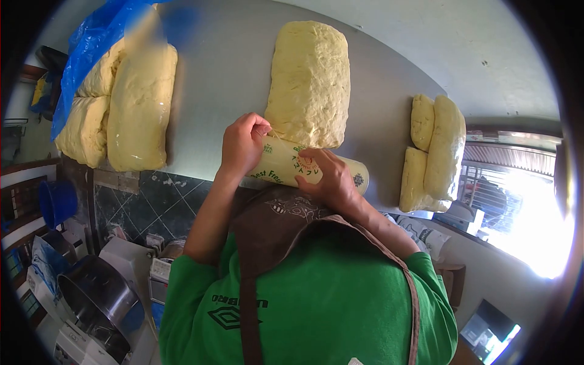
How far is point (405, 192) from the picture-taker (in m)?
0.515

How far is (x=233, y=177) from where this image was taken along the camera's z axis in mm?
316

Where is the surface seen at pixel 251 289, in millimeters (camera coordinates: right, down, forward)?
(-36, 114, 181)

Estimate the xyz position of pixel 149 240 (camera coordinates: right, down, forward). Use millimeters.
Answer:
(-1094, 444, 1185)

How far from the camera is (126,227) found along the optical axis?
118.2 centimetres

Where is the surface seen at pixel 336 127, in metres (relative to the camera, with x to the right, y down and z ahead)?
(0.122, -0.133, 0.406)

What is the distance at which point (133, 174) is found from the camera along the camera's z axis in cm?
112.7

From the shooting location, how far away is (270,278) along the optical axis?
7.48 inches

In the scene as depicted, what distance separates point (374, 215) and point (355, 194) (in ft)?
0.196

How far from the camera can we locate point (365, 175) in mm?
417

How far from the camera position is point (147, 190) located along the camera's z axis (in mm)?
1184

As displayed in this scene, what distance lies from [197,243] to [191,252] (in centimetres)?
2.5

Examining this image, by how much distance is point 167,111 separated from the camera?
0.363 meters

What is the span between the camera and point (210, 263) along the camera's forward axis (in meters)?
0.313

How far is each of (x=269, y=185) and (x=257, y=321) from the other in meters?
0.359

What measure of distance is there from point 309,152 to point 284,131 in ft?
0.310

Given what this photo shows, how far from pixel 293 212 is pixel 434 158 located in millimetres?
488
